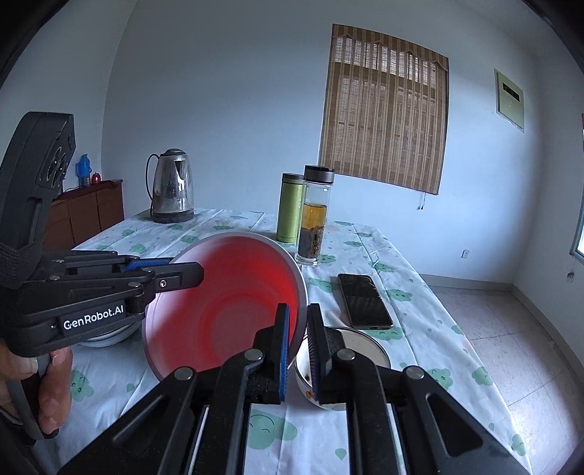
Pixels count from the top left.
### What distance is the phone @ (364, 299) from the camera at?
385 mm

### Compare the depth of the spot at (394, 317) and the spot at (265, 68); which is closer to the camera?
the spot at (394, 317)

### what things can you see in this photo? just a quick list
kettle, bottles, bowls, phone, table, window blind

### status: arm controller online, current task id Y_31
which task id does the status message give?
Y_31

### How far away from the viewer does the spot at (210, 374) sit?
69 mm

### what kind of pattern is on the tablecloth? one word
leaves

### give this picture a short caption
robot gripper at a dining table

